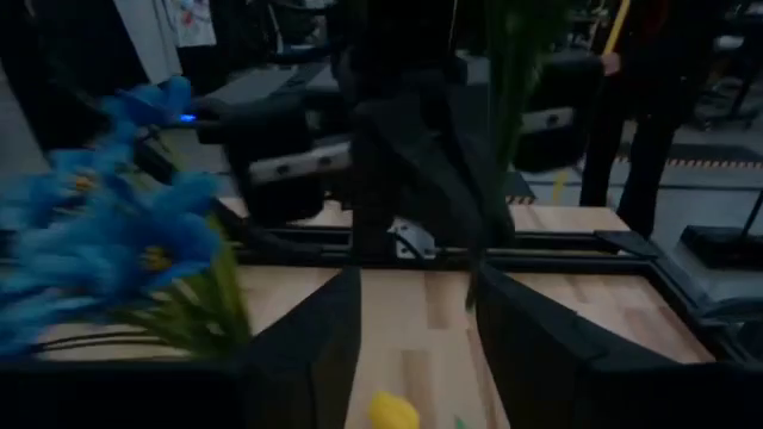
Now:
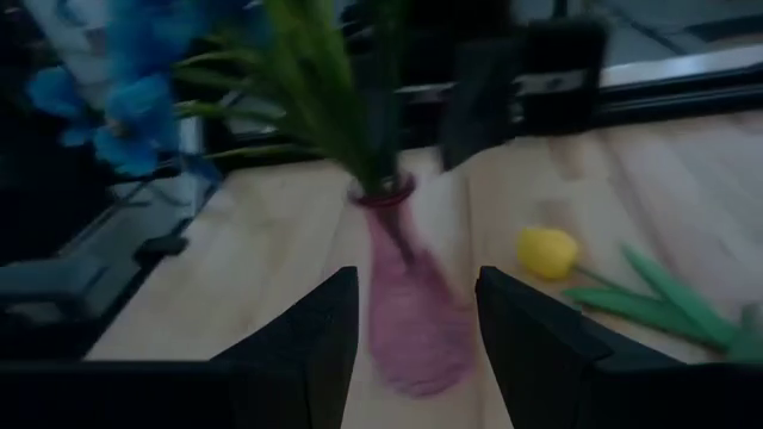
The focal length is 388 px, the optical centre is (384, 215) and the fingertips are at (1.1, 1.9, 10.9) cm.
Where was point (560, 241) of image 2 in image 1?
[404, 413]
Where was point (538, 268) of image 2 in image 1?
out of view
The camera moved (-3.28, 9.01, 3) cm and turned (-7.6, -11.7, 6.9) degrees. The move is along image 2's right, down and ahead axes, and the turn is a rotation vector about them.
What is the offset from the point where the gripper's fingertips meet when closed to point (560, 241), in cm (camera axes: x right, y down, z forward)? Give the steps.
Match in image 1: (404, 413)
Lens distortion: small
Without the rotation = (404, 413) rotated by (7.6, 11.7, -6.9) degrees = (502, 349)
Shift in y = 349 - 241 = 108 px
Pixels from centre = 349 - 215 = 134 px
Depth = (focal length * move down - pixels from centre * move ahead) / shift = (388 * 9.01 - 134 * 3) / 108 = (3495.88 - 402) / 108 = 3093.88 / 108 = 28.6 cm
Right of the camera = (x - centre x) * depth / focal length = (560 - 384) * 28.6 / 388 = 13.0 cm
Down from the camera = (y - centre y) * depth / focal length = (241 - 215) * 28.6 / 388 = 1.9 cm
Offset = (right, down, depth) - fingertips = (13.0, 1.9, 28.6) - (1.1, 1.9, 10.9) = (11.9, 0.0, 17.7) cm
Between the fingers? no
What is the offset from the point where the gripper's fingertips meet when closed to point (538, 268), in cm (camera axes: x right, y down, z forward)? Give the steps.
Match in image 1: out of view, so can't triangulate
Depth ≈ 29.4 cm
Right of the camera = (x - centre x) * depth / focal length = (538 - 384) * 29.4 / 388 = 11.7 cm
Down from the camera = (y - centre y) * depth / focal length = (268 - 215) * 29.4 / 388 = 4.0 cm
Offset = (right, down, depth) - fingertips = (11.7, 4.0, 29.4) - (1.1, 1.9, 10.9) = (10.6, 2.1, 18.5) cm
Between the fingers? no
